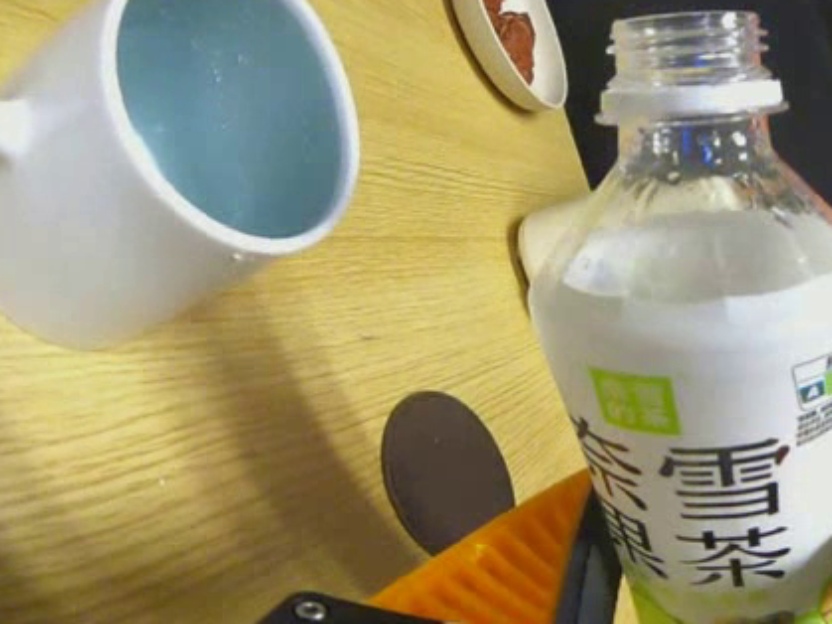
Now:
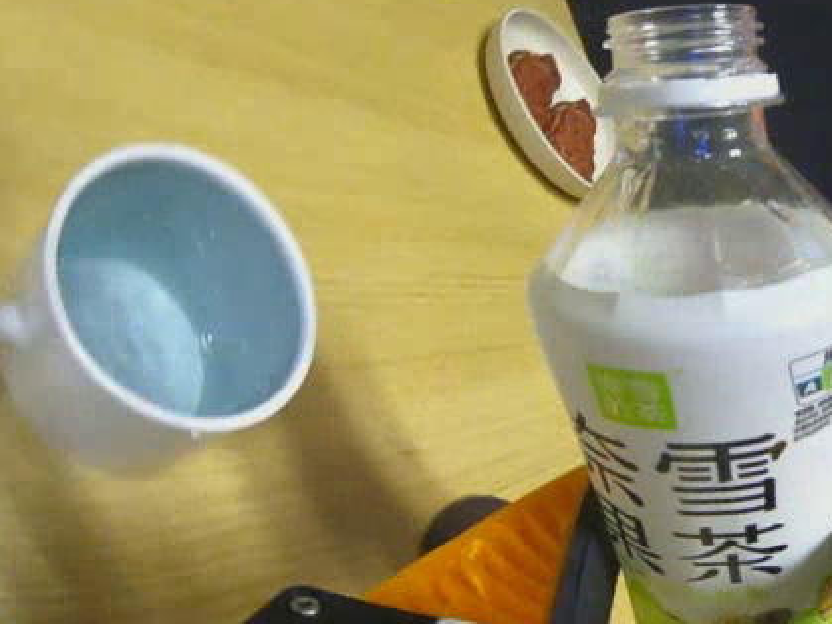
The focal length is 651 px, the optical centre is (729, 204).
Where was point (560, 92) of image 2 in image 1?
[508, 2]
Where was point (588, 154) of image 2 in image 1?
[530, 64]
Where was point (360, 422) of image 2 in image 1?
[324, 301]
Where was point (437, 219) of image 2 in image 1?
[397, 108]
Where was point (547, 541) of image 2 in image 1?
on the gripper
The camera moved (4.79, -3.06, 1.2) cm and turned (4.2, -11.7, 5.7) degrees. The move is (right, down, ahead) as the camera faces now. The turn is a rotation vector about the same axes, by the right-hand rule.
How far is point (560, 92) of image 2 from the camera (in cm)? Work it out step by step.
Match in image 1: (508, 2)
Lens distortion: too large to triangulate
Estimated depth ~ 54.1 cm
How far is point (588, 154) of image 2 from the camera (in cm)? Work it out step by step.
Match in image 1: (530, 64)
Lens distortion: too large to triangulate
Estimated depth ~ 52.7 cm
